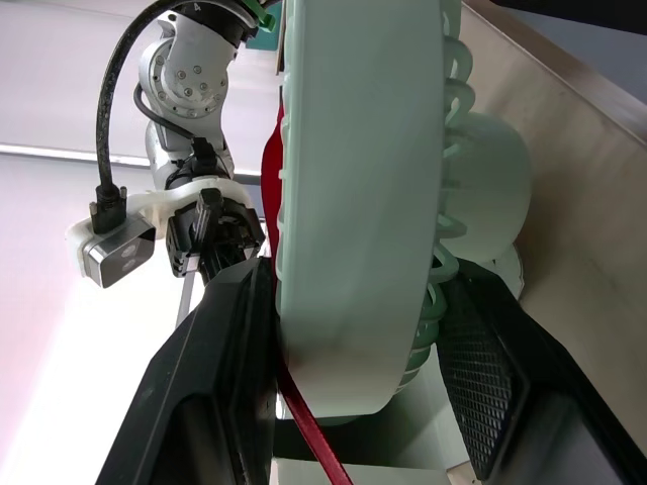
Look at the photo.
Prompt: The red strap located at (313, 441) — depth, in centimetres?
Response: 7.1

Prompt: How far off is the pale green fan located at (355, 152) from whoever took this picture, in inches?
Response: 2.3

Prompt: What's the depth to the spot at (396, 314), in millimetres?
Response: 67

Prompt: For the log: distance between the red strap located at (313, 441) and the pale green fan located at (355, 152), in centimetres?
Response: 5.1

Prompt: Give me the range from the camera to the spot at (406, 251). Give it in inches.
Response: 2.5

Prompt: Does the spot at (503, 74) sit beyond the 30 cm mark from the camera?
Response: No.

